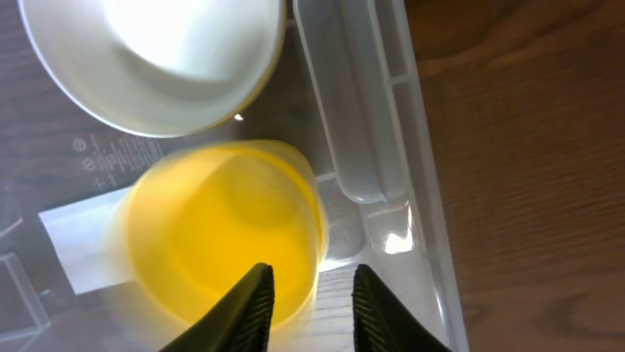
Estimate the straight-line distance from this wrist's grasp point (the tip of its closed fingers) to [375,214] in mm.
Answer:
144

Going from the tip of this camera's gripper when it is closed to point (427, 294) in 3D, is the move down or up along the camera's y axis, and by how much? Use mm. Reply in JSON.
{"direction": "down", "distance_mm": 57}

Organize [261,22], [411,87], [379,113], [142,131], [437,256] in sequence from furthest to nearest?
[437,256]
[411,87]
[261,22]
[142,131]
[379,113]

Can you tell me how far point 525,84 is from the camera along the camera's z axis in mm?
206

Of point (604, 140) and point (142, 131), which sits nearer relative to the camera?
point (142, 131)

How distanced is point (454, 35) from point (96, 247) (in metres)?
0.300

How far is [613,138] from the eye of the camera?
0.691 ft

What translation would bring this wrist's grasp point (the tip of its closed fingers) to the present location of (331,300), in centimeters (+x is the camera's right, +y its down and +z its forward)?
(1.7, 6.4, 15.3)

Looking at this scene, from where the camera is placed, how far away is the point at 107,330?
0.860 feet

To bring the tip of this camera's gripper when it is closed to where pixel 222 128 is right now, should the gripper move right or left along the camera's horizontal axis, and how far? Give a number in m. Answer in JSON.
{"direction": "left", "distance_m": 0.061}

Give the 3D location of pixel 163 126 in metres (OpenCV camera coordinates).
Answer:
(-0.075, -0.025, 0.162)

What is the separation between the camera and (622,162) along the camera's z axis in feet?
0.702

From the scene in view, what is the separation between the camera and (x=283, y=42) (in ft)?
0.679

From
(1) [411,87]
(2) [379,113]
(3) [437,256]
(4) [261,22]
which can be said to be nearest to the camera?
(2) [379,113]

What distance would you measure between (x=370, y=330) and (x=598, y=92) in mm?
236

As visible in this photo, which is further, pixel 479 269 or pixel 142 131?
pixel 479 269

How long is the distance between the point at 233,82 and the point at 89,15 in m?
0.080

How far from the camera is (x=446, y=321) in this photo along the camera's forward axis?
9.73 inches

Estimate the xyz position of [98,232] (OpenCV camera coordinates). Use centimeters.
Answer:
(-16.2, 4.4, 24.1)

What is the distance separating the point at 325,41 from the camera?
0.124 metres

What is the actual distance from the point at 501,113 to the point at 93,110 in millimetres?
241

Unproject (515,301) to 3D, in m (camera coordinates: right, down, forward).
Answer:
(0.157, 0.097, 0.240)

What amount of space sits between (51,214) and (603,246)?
1.348ft

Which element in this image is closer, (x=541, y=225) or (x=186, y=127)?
(x=186, y=127)

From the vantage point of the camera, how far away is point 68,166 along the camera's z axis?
22.9 centimetres

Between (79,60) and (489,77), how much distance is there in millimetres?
240

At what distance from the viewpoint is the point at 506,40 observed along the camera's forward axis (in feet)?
0.659
